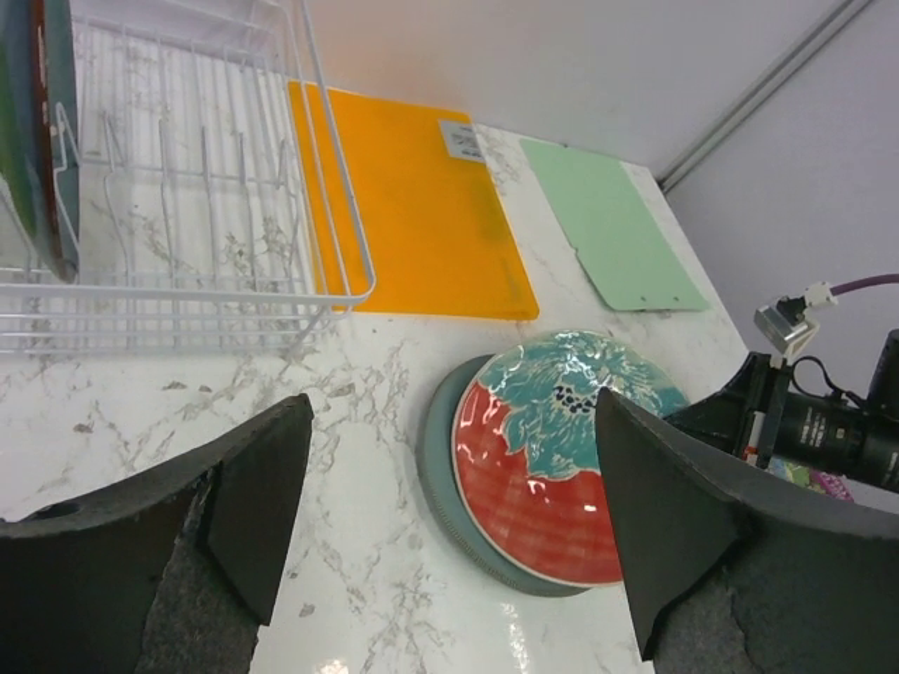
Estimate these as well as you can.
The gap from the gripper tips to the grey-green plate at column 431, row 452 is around thirty-two centimetres.
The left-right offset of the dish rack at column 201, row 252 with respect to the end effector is twenty-two centimetres left.
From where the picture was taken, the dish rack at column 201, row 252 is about forty-six centimetres away.
